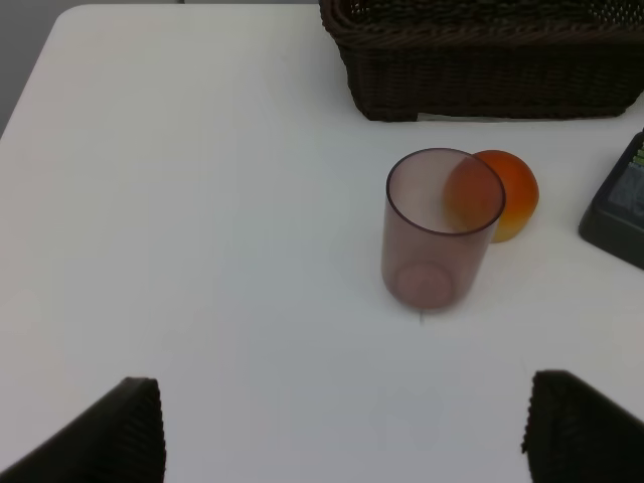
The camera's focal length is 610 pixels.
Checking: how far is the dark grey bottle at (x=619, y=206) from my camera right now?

Its depth is about 426mm.

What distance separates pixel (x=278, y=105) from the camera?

It's roughly 551mm from the lens.

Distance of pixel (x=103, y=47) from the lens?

That's 601mm.

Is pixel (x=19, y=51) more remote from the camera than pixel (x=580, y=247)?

yes

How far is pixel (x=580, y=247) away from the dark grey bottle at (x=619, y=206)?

The distance is about 45mm.

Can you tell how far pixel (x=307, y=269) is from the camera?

Roughly 451mm.

